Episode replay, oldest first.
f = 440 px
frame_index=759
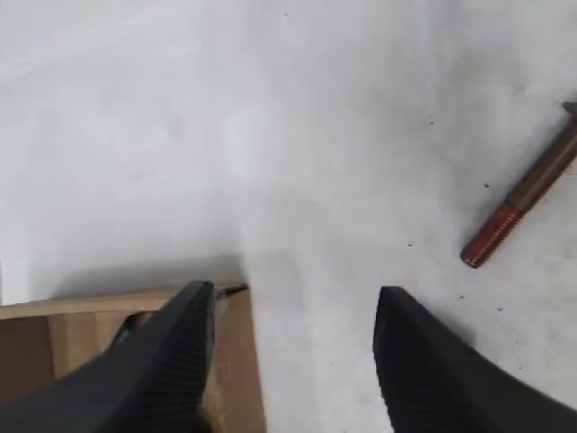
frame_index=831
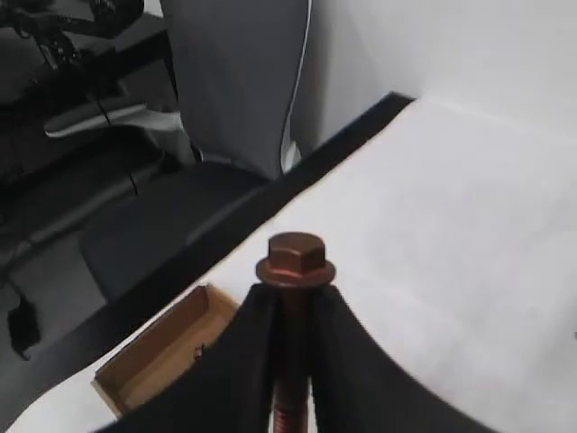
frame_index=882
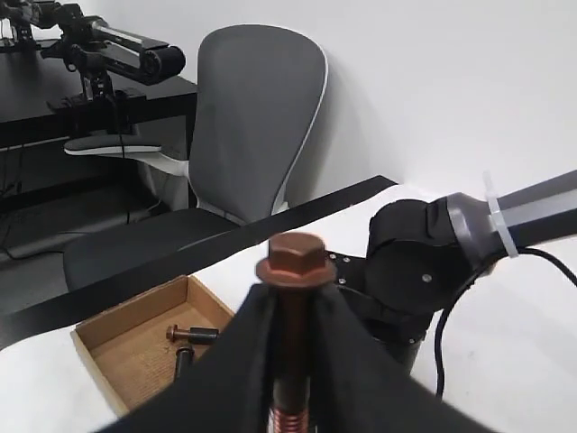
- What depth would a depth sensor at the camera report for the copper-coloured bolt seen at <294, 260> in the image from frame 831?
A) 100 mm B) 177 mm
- A
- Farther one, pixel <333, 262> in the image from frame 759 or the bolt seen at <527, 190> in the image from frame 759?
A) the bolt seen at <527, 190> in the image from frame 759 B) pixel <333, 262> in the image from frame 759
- B
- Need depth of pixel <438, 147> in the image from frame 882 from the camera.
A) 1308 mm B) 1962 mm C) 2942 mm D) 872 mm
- D
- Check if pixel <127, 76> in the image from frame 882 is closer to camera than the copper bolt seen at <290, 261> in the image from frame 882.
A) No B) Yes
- A
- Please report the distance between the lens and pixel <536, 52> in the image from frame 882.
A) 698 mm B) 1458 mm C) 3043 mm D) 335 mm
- A
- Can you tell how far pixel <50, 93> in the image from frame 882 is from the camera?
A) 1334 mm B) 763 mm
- A
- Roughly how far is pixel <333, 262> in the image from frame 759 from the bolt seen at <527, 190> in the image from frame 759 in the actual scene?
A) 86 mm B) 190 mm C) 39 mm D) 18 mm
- A
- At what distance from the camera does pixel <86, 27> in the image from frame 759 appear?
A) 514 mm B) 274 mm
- B
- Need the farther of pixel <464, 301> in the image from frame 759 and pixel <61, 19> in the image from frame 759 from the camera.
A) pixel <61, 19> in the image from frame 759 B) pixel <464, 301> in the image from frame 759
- A
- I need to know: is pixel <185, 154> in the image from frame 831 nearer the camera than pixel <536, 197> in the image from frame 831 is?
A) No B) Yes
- A
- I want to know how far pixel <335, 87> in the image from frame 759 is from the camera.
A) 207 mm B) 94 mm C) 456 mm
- A
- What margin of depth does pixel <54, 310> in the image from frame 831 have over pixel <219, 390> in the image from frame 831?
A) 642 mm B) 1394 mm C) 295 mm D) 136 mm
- B
